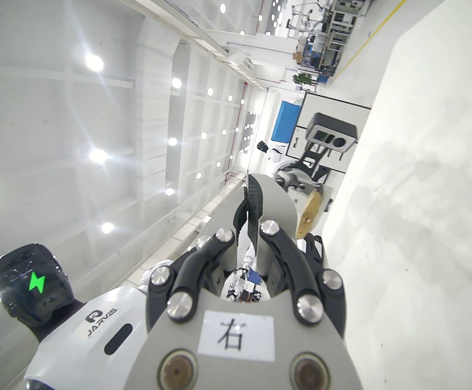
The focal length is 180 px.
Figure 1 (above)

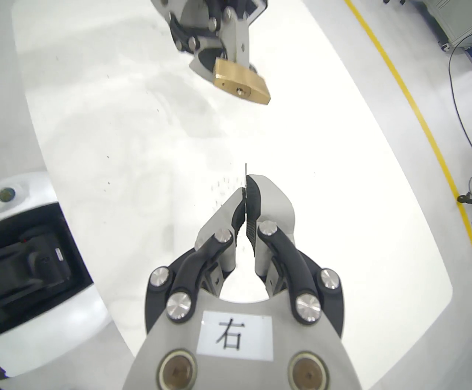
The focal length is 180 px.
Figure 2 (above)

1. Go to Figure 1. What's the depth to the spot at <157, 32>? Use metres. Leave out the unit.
2.85
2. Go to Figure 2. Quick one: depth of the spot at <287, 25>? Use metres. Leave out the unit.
0.36
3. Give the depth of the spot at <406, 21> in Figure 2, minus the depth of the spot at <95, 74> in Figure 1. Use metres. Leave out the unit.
-0.65
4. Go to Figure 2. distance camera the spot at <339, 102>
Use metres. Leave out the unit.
0.35
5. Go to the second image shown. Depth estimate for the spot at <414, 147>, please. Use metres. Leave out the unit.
1.37
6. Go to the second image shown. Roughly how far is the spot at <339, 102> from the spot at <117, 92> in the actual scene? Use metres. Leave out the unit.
0.42
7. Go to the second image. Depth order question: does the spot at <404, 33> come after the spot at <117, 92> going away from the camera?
yes
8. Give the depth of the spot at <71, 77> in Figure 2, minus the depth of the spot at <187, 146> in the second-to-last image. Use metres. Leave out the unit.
-4.42
